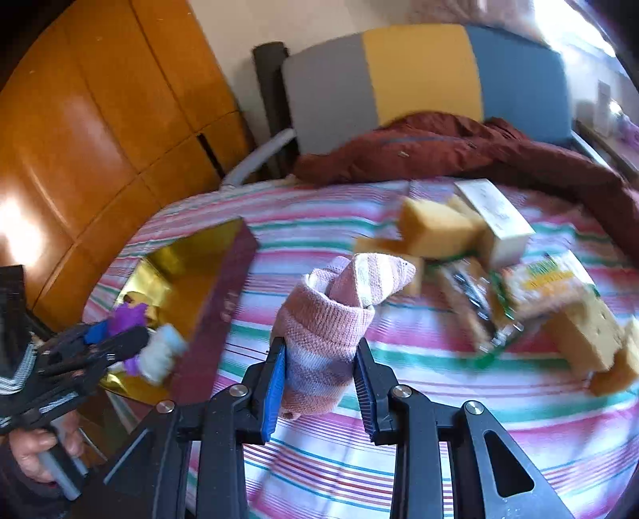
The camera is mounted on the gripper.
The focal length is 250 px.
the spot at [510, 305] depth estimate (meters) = 0.155
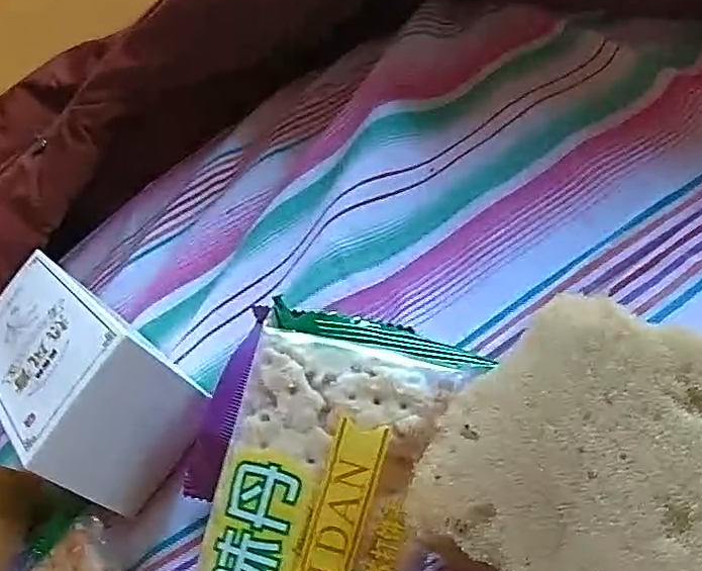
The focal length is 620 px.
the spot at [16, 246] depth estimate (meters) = 0.315
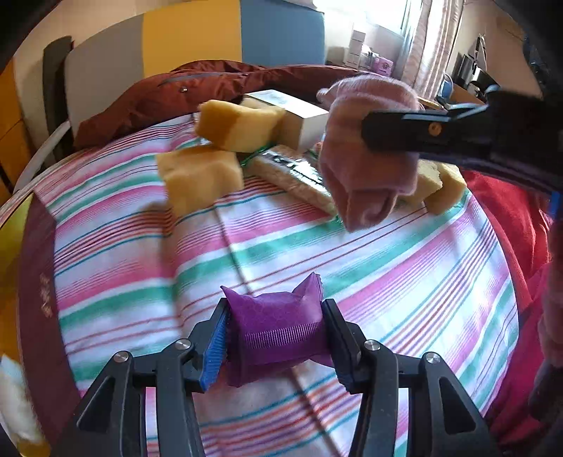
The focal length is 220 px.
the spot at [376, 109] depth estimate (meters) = 0.081
